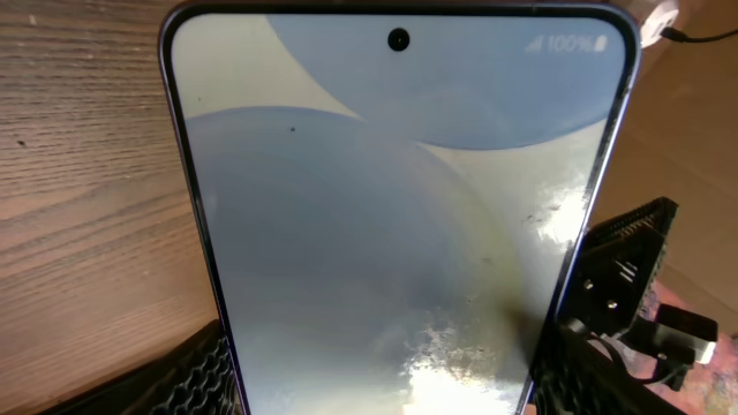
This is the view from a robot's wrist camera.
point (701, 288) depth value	73.4 cm
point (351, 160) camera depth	6.9 cm
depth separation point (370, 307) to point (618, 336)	21.5 cm
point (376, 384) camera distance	9.5 cm
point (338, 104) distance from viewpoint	6.4 cm
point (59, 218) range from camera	18.7 cm
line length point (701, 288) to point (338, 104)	95.9 cm
